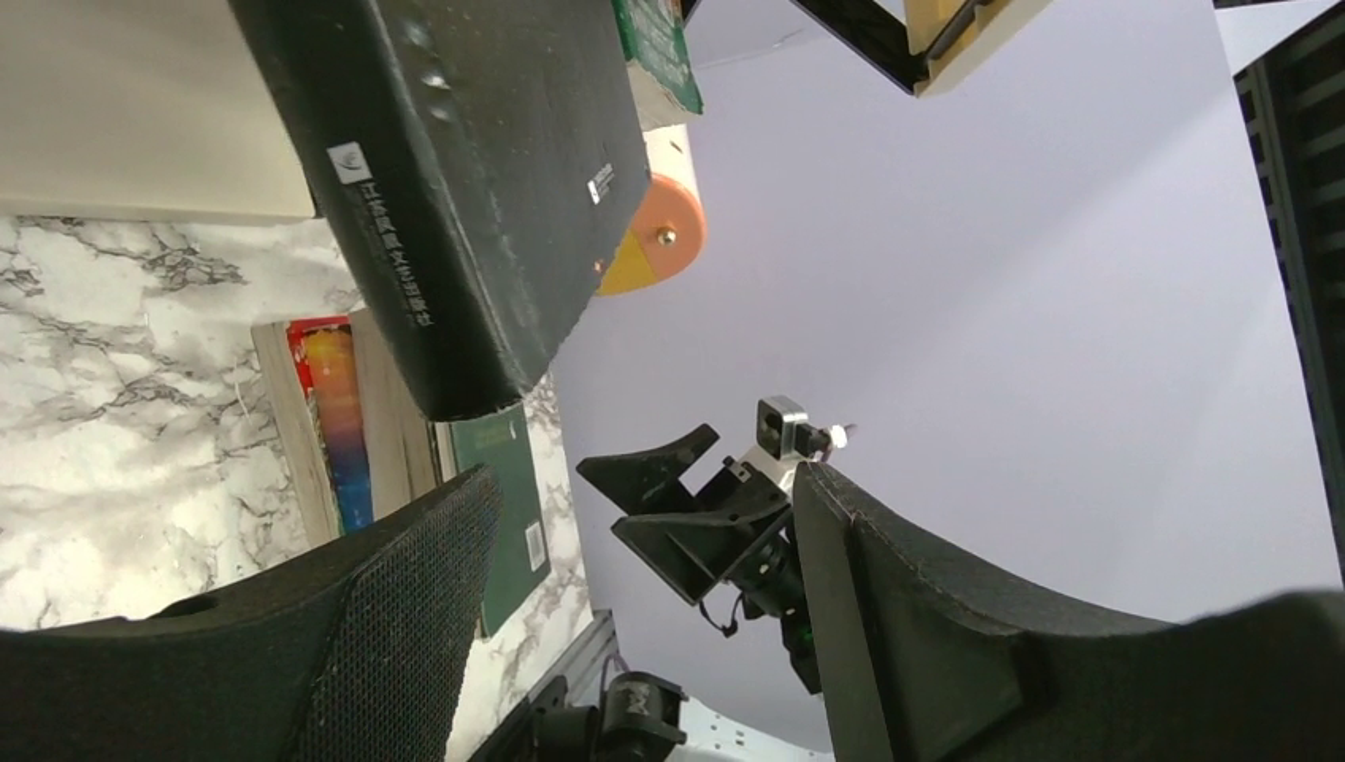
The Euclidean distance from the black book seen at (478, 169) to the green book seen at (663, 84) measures 234 mm.
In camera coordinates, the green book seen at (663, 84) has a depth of 297 mm.
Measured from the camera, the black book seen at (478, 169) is 88 mm away.
